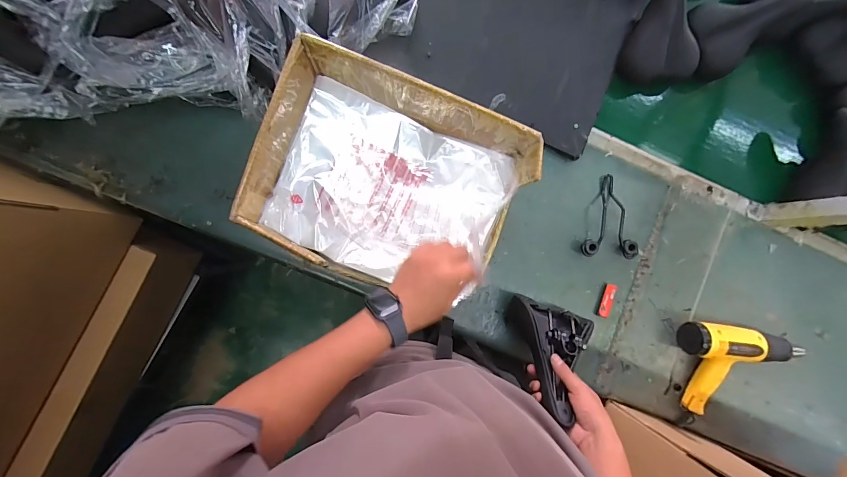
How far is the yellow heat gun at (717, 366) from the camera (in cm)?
76.1
